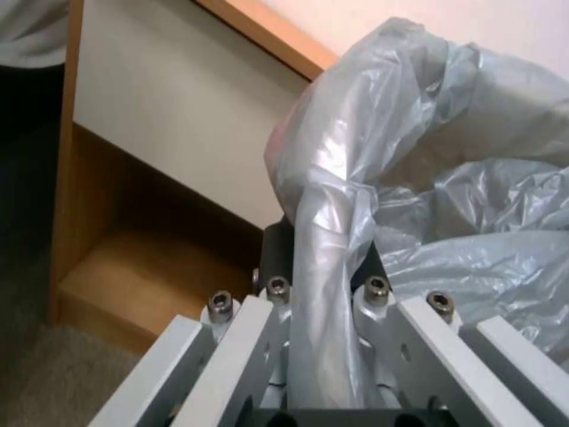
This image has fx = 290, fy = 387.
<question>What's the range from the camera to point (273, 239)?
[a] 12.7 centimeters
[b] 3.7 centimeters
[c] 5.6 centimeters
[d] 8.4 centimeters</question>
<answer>[a]</answer>
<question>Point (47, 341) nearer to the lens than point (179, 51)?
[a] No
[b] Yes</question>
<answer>[a]</answer>
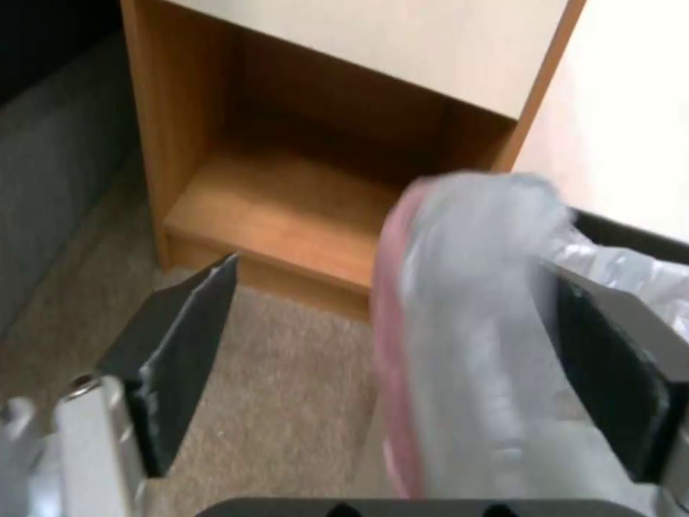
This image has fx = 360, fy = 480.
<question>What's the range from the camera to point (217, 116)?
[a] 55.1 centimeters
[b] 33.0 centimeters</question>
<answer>[a]</answer>
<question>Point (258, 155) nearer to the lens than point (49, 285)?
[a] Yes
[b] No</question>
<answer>[b]</answer>
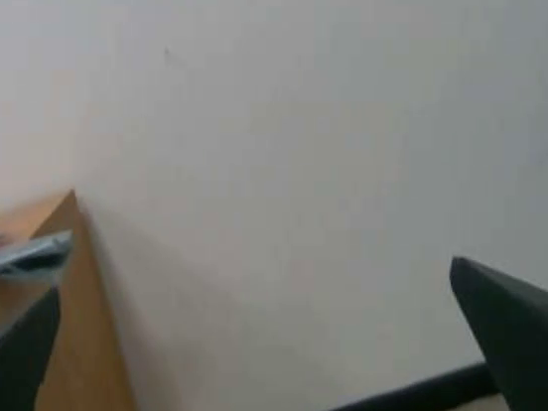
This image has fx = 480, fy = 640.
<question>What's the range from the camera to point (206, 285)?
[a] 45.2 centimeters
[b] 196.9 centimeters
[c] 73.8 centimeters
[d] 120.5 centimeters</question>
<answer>[c]</answer>
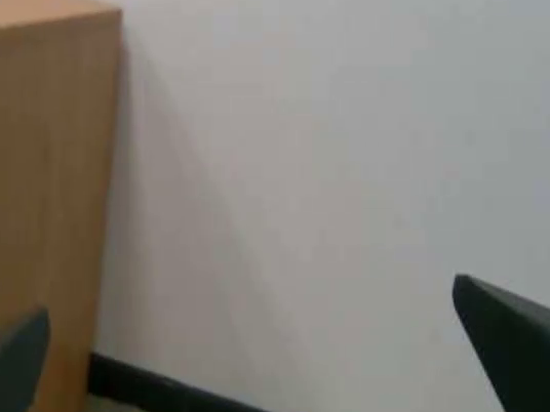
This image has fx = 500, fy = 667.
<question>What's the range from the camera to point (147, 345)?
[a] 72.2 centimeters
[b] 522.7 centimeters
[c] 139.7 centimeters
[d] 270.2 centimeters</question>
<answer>[a]</answer>
